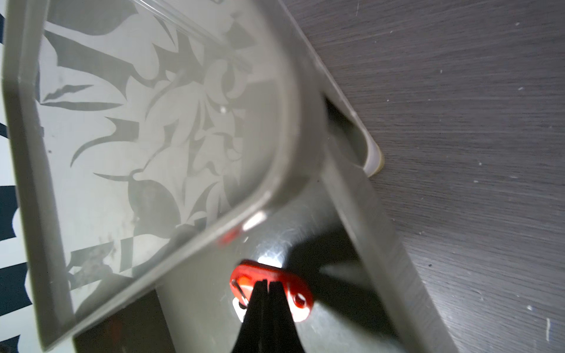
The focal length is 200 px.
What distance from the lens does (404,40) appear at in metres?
0.192

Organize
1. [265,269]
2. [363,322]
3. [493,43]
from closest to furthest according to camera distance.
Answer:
[363,322] → [265,269] → [493,43]

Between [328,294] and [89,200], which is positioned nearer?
[328,294]

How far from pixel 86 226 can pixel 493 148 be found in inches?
11.46

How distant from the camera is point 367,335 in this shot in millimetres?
83

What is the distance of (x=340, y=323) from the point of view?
0.292ft

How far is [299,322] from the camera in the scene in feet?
0.329

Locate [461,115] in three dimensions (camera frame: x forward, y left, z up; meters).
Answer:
(0.172, -0.165, 0.050)

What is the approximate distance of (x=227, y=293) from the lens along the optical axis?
12.0 cm

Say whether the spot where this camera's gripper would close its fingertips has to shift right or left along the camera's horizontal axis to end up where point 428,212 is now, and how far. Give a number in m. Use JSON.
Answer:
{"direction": "right", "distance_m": 0.147}

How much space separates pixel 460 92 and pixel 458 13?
64 mm

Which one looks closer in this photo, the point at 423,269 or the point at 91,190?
the point at 91,190

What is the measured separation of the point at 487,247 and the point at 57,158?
1.048ft

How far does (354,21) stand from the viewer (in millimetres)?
215

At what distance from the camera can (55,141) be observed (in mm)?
122

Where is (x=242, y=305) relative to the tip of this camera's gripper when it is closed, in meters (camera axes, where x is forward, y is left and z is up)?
(0.020, 0.018, -0.019)

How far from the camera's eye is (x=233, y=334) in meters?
0.122

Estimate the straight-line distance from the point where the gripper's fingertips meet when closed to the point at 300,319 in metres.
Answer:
0.019

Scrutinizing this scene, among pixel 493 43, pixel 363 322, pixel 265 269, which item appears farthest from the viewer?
pixel 493 43

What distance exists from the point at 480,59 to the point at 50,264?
1.141 feet

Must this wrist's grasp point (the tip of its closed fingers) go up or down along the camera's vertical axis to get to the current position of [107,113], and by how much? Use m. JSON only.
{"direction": "up", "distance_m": 0.089}

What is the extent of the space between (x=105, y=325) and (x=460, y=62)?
334 millimetres

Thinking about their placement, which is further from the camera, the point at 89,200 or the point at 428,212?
the point at 428,212

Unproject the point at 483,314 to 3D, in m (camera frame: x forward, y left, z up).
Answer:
(0.170, -0.181, -0.110)

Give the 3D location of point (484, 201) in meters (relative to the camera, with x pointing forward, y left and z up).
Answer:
(0.167, -0.179, -0.019)

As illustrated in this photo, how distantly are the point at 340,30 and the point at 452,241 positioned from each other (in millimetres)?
229

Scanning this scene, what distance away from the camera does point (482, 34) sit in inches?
6.43
